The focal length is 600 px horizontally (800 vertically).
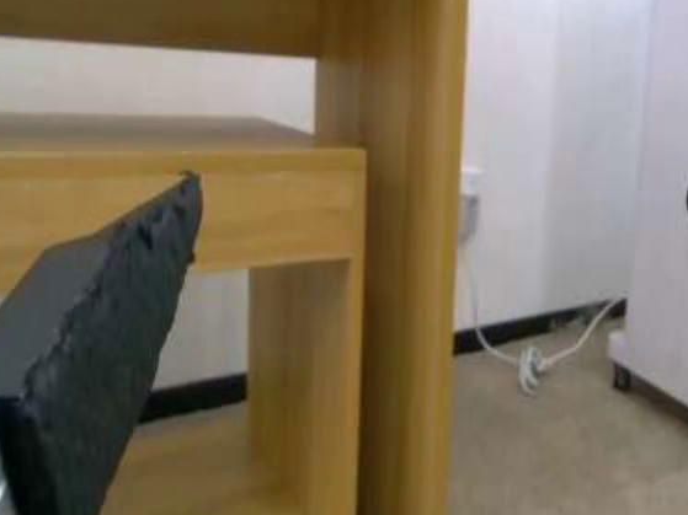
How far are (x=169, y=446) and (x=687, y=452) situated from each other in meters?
1.004

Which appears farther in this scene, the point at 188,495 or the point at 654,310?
the point at 654,310

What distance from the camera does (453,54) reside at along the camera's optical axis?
64.6cm

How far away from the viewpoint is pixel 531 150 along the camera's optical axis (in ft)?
5.154

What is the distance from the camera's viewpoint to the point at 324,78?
921 mm

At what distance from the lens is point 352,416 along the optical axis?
2.425ft

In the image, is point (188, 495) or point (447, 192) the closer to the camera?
point (447, 192)

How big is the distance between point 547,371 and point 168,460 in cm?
94.8

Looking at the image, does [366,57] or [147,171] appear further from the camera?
[366,57]

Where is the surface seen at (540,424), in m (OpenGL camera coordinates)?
(0.427, -0.270, -1.282)

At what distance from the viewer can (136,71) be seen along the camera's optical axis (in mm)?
1156

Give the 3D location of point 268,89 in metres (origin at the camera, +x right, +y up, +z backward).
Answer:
(-0.155, 0.267, -1.259)

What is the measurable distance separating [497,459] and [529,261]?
595 millimetres

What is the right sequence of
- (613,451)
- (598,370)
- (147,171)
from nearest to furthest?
(147,171)
(613,451)
(598,370)

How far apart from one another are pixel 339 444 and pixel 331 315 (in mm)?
122

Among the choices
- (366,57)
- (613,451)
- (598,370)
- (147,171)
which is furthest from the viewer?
(598,370)

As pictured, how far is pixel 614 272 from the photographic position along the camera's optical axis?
1795 mm

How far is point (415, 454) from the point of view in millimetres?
744

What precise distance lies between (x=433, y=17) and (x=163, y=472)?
653mm

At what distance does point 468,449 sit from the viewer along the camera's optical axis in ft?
3.916

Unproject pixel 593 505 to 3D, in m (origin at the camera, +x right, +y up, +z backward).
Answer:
(0.443, -0.329, -1.045)

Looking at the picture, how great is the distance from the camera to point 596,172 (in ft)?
5.497

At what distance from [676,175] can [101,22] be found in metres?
1.104
